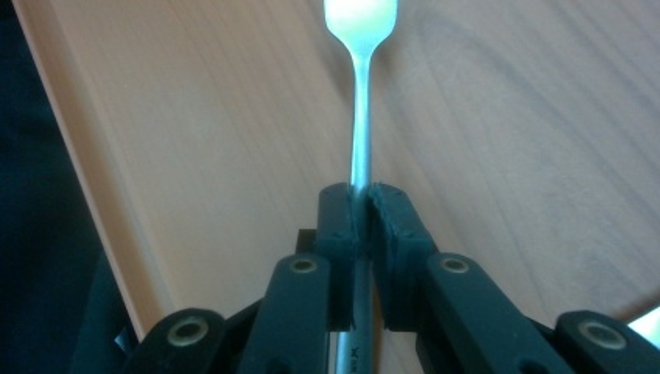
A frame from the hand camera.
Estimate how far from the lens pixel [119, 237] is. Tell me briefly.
The depth is 13.8 cm.
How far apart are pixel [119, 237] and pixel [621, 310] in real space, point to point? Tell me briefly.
Roughly 17.9 cm.
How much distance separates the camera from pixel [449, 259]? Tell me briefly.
Looks like 7.2 cm.
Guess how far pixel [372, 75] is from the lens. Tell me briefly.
The depth is 12.5 cm.
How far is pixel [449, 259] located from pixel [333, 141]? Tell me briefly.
My estimate is 6.8 cm.
